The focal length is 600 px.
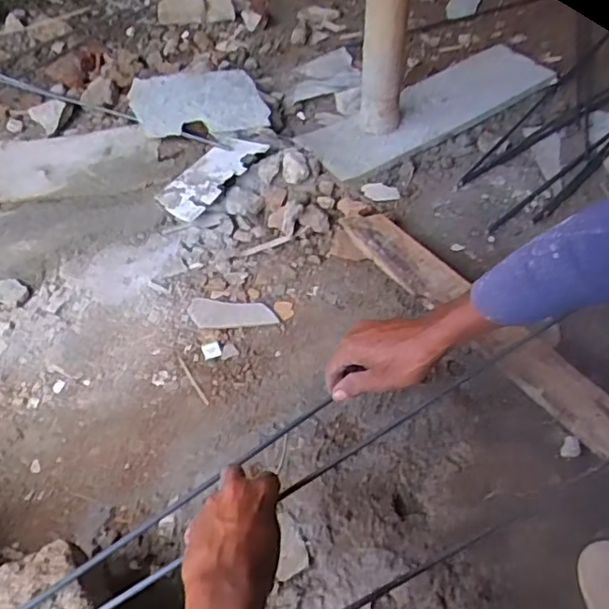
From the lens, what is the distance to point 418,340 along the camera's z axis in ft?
1.934

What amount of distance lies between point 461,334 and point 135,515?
419 millimetres

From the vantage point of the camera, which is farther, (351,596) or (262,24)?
(262,24)

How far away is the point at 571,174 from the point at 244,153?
1.868 ft

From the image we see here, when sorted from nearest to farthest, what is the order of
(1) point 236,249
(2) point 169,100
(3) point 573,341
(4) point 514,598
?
1. (4) point 514,598
2. (3) point 573,341
3. (1) point 236,249
4. (2) point 169,100

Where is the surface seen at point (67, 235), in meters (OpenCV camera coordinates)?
(-0.359, -0.105, 0.917)

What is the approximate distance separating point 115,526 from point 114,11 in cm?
113.8

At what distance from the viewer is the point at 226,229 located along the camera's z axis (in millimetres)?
946

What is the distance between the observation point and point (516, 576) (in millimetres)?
660

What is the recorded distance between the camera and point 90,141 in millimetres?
1075

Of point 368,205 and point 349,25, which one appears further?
point 349,25

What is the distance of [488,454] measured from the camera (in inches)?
29.15

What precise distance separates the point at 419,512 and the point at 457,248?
42.2 centimetres

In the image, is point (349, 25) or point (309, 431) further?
point (349, 25)

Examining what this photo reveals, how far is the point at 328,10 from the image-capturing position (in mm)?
1395

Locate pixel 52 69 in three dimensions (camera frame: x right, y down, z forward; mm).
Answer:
(-494, -461, 1187)

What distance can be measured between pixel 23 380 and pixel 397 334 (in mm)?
496

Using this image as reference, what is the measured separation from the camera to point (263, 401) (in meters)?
0.767

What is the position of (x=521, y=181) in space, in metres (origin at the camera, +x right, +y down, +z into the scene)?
(0.372, -0.211, 1.037)

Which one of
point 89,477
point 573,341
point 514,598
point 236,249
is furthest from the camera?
point 236,249

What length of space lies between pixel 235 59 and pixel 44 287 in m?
0.702

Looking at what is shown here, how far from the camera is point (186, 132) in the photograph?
3.502 feet

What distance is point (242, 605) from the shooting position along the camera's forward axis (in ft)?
1.276
